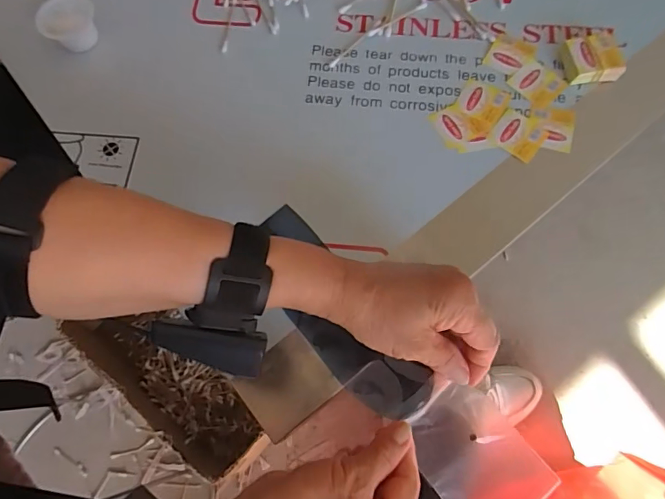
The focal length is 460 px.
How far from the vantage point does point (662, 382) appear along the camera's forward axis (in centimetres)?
76.9

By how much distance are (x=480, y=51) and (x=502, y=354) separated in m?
0.541

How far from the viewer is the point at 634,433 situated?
748 mm

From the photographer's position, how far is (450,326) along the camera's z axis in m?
0.282

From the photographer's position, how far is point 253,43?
0.451m

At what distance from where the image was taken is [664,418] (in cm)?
75.0

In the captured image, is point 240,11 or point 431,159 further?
point 240,11

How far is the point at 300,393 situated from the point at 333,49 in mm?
322

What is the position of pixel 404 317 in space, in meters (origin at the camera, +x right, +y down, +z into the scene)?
(0.043, 0.041, 0.274)

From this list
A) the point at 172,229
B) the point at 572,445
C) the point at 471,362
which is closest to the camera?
the point at 172,229

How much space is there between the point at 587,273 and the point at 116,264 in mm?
809

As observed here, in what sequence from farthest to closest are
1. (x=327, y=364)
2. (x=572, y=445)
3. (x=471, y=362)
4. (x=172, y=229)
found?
(x=572, y=445) > (x=327, y=364) > (x=471, y=362) > (x=172, y=229)

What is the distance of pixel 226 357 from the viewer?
11.31 inches

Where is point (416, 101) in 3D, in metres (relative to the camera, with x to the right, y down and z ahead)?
(0.079, -0.139, 0.428)

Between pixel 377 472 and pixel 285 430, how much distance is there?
8.5 cm

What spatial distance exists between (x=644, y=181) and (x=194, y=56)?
83.7 centimetres

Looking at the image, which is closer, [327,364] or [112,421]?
[327,364]

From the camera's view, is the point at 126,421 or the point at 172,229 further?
the point at 126,421

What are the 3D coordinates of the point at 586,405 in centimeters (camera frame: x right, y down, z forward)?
(42.6, 26.2, 76.7)

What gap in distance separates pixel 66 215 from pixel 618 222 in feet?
3.065

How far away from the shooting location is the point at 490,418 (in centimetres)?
67.5

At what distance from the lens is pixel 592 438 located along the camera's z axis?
751 millimetres

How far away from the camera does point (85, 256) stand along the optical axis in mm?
228
